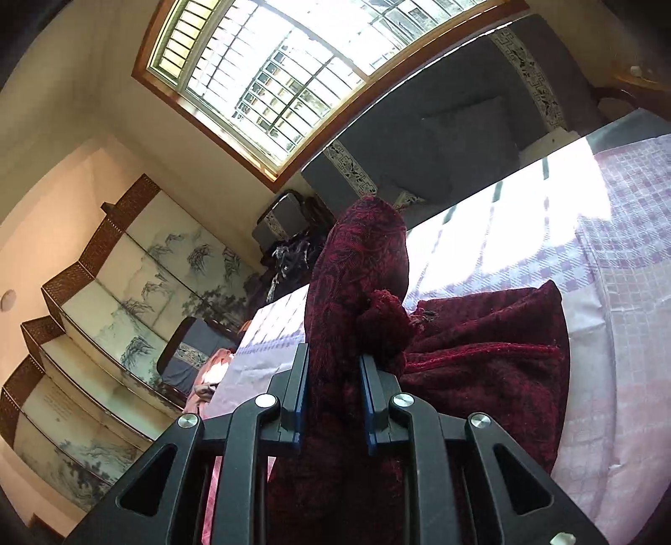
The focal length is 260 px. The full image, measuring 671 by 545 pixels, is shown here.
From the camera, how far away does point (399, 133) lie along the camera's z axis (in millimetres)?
986

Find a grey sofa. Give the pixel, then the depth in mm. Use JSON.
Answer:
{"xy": [440, 125], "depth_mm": 820}

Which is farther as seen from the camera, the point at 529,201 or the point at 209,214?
the point at 209,214

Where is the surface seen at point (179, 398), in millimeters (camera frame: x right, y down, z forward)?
(-1030, 766, 1368)

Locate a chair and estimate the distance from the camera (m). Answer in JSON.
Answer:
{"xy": [286, 212], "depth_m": 1.652}

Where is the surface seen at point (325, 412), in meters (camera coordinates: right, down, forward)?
(-0.004, 0.057, 0.104)

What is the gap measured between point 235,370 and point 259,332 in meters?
0.144

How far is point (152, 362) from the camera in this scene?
1539mm

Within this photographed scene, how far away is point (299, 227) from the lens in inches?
65.05

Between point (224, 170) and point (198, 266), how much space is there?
0.826 meters

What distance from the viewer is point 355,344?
0.375 feet

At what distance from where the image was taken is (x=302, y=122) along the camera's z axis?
1.502 metres

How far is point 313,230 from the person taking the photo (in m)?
1.309

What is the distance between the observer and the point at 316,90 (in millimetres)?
1300

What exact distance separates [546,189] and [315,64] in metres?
1.563

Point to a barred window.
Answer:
(273,75)

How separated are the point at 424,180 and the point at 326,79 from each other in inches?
36.21

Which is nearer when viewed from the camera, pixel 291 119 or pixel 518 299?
pixel 518 299

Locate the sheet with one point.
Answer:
(620, 318)

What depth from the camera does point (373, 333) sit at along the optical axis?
113 millimetres

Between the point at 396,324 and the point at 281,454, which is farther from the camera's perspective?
the point at 396,324
